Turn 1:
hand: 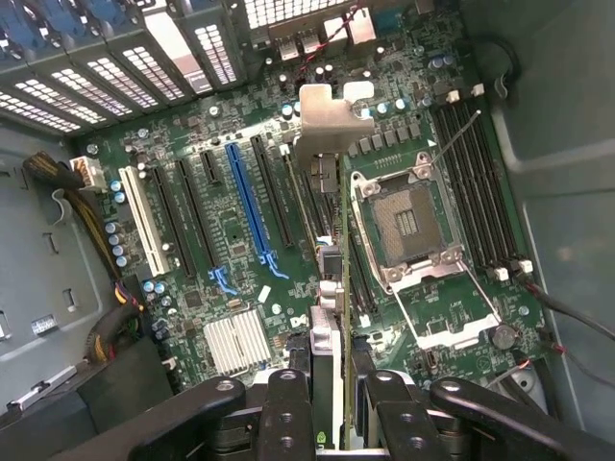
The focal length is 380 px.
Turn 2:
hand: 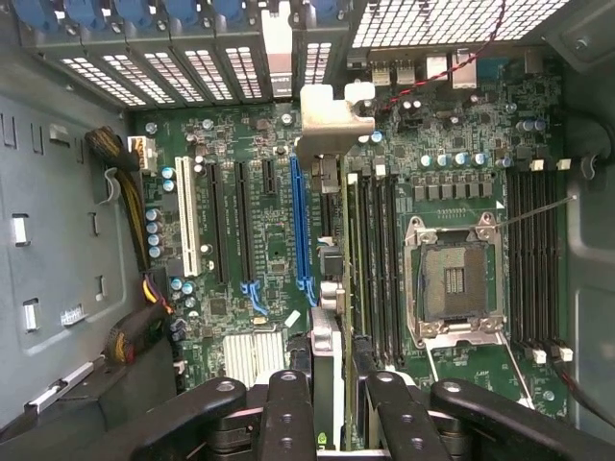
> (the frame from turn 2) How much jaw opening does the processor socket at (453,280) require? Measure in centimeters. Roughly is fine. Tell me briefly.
Width-wise, the processor socket at (453,280) comes in at 8 centimetres.
